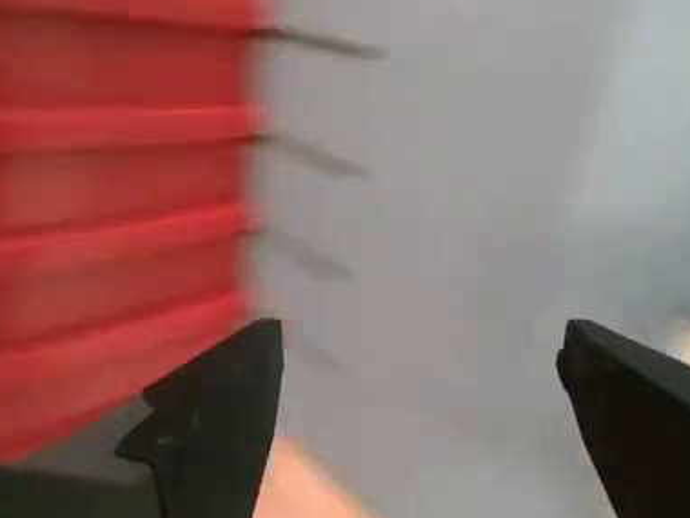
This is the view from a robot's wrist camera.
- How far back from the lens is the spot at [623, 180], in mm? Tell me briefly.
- The distance between the lens and the spot at [623, 180] is 113 mm.
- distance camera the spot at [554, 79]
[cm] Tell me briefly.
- Relative to the camera, the spot at [554, 79] sits at a depth of 11.8 cm.
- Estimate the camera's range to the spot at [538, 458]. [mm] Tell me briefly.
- The range from the camera to the spot at [538, 458] is 137 mm.
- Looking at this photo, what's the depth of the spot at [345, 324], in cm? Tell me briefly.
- The spot at [345, 324] is at a depth of 17.7 cm.
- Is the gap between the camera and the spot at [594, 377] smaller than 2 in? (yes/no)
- No.
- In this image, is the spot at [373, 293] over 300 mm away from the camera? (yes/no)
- No.
